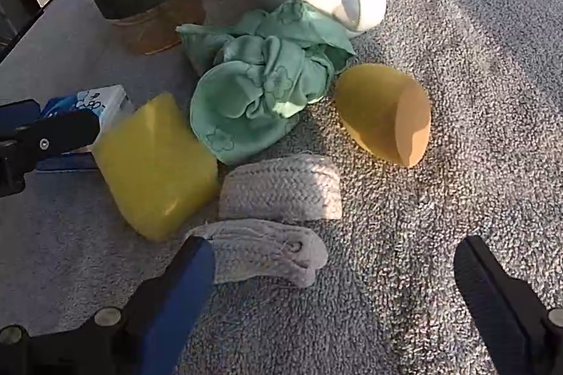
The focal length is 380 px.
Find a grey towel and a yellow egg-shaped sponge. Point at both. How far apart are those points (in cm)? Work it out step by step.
Grey towel: pixel (548, 96), depth: about 19.2 cm
Yellow egg-shaped sponge: pixel (384, 115), depth: about 15.6 cm
Offset across the image: about 10.4 cm
Depth offset = 19.2 - 15.6 = 3.6 cm
Straight-line distance = sqrt(offset across the image^2 + depth offset^2) = sqrt(10.4^2 + 3.6^2) = 11.0 cm
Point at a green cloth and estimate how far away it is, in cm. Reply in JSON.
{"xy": [264, 78], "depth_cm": 16.2}
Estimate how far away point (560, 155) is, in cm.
16.8
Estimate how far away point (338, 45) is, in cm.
18.8
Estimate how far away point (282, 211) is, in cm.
15.3
